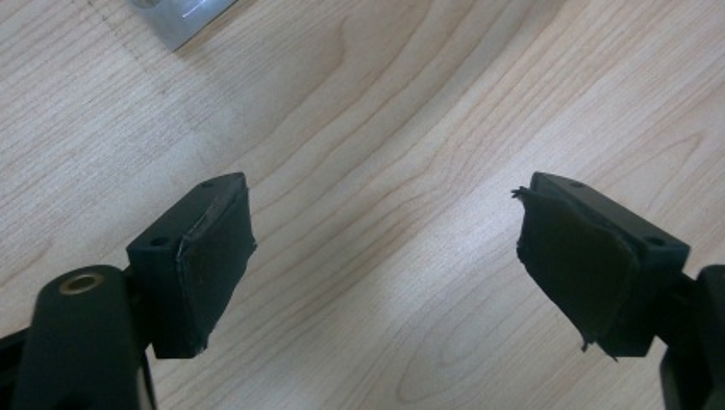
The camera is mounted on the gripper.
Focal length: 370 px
Query: Now find how far the point at [571, 393] is from the point at [590, 185]. (Unit: centimeters)
Result: 8.8
Query: Can you tell how far the point at [383, 284] is from the camera in centimeters?
Result: 14.6
Query: From this vantage point, how far off is the point at [289, 265] in centimeters?
Result: 14.1
Query: Which has the larger distance to the camera, the point at [571, 393] or the point at [26, 152]?
Result: point at [571, 393]
Query: What's the depth to the point at [590, 185] in centimeters?
Result: 15.8
Query: Along the viewing direction, how far away is the point at [185, 351] in centimeters?
Result: 7.4
Query: What's the straight distance from the point at [26, 152] over to the point at [383, 284] in centimeters?
Result: 13.8
Query: Please report the distance between the lens and the point at [342, 352]. (Unit: centimeters)
Result: 14.3
